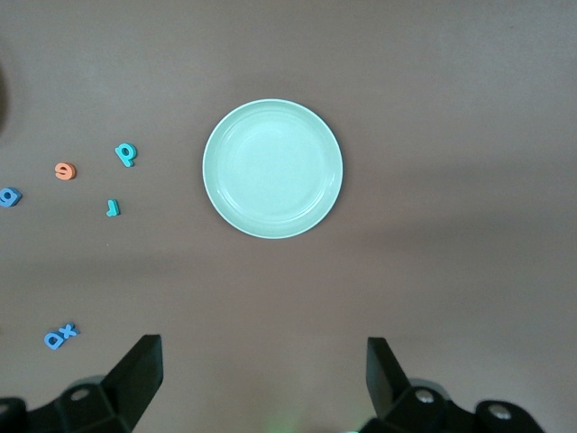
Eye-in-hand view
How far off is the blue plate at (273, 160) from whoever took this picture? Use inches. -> 20.1
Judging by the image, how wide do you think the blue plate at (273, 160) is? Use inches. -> 7.8
